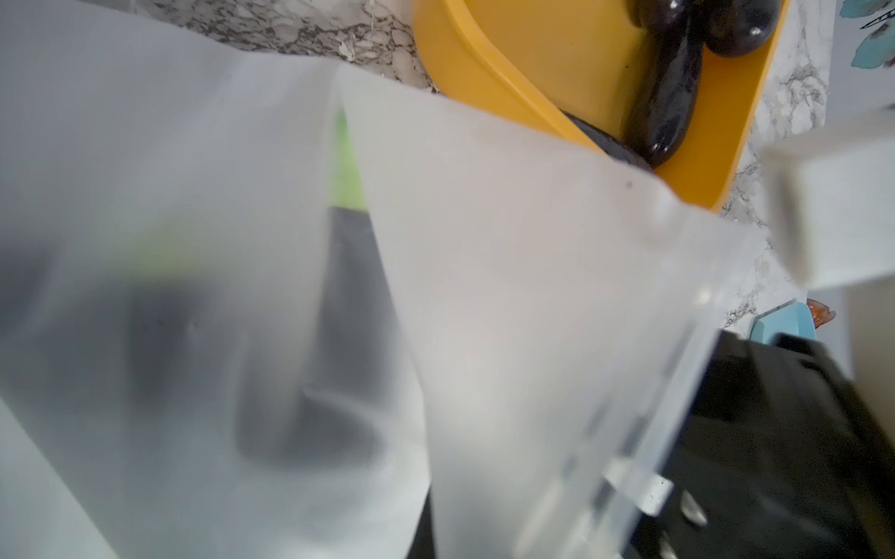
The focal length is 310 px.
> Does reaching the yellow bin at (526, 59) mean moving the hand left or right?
right
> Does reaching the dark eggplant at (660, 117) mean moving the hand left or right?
right
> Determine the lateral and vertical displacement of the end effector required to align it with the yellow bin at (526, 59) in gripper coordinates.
It's 5.4 centimeters right and 12.2 centimeters up.
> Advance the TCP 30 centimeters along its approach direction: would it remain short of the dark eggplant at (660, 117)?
no
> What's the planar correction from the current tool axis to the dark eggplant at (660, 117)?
Go 15.8 centimeters right and 8.7 centimeters up.
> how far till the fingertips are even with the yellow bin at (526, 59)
About 20.5 centimeters, forward only.
